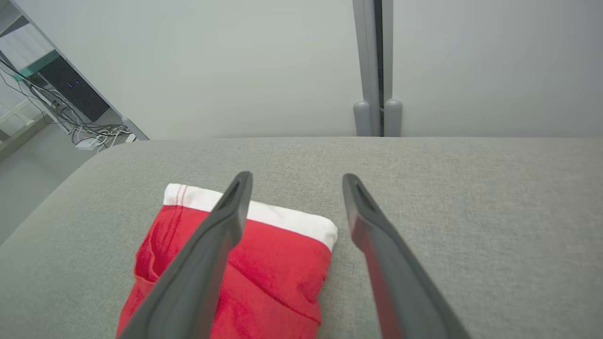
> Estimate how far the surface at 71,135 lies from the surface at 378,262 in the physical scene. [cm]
253.6
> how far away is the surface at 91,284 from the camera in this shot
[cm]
24.8
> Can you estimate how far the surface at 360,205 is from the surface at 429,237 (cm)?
13.7
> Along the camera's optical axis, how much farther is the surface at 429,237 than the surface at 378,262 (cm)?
11.8
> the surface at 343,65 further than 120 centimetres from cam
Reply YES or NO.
NO
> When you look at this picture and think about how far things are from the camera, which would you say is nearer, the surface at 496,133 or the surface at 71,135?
surface at 496,133
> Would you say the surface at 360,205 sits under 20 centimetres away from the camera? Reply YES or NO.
YES
